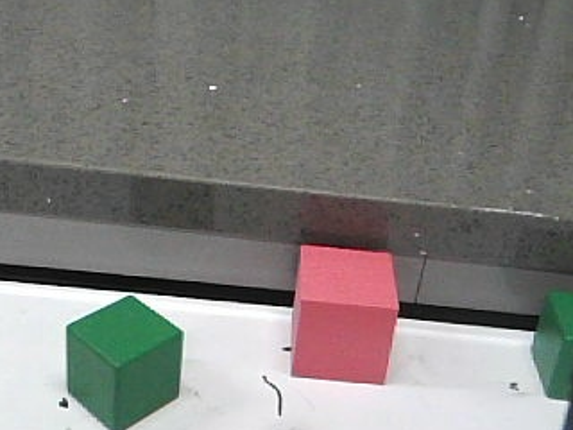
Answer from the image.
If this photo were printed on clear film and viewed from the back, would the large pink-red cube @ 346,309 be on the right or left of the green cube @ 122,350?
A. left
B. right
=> A.
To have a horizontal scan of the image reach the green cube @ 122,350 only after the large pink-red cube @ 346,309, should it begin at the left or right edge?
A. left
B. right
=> B.
